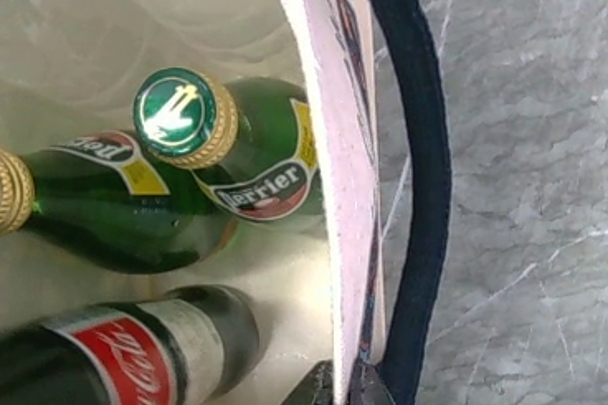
- How wide does the hand have to open to take the green cap at x=185, y=119?
- 29 mm
- What's the camera's distance to the Coca-Cola bottle at x=58, y=399?
- 199 mm
- Q: distance between the green cap at x=185, y=119 and the Coca-Cola bottle at x=58, y=399?
- 94 mm
- The Perrier bottle at x=98, y=197 or the green cap at x=185, y=119, farther from camera?
- the Perrier bottle
